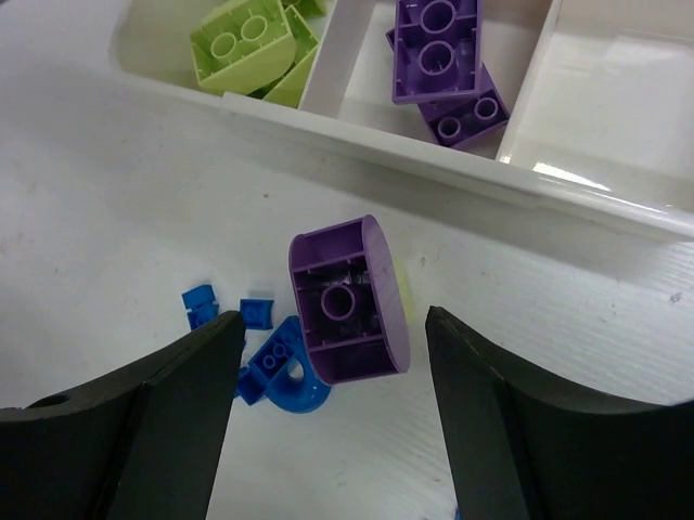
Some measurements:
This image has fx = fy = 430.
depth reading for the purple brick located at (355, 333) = 15.7 centimeters.
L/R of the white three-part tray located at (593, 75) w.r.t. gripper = Right.
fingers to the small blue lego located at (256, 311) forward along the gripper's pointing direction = 4.4 centimeters.
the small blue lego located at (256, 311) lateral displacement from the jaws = Left: 4.3 centimeters.
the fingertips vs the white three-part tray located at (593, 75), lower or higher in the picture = Lower.
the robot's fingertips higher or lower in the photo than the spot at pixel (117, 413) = Higher.
